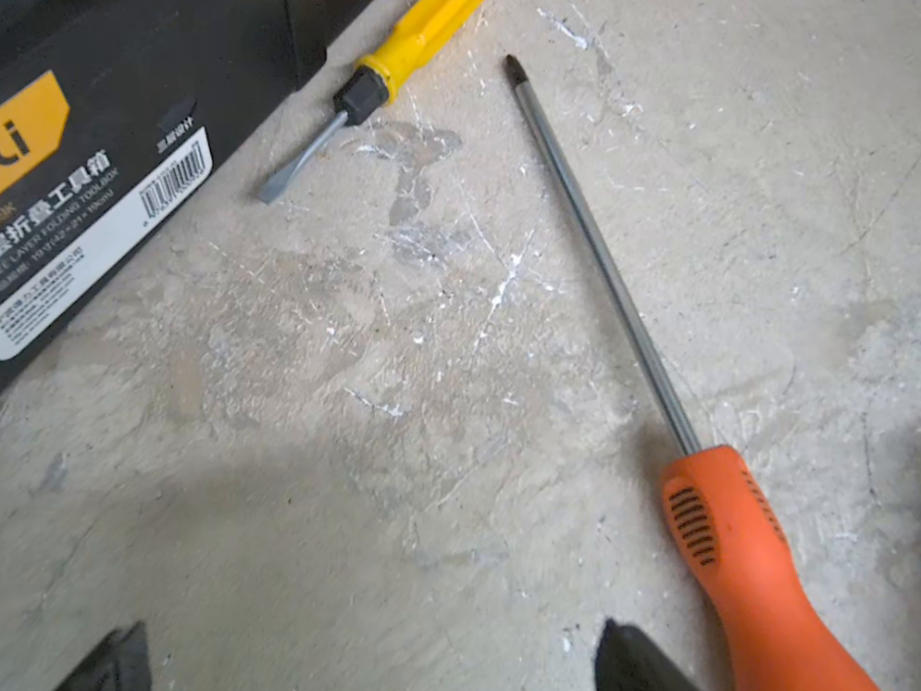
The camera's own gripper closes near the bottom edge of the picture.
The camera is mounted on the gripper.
<question>Is the screwdriver at (444, 6) sitting left or right of the fingertips?</question>
<answer>right</answer>
<question>image from the wrist: is it up or down to get on the screwdriver at (444, 6)</question>
<answer>up</answer>
<question>How far should the end effector advance along its axis to be level with the screwdriver at (444, 6)? In centimetres, please. Number only.</question>
<answer>19.4</answer>
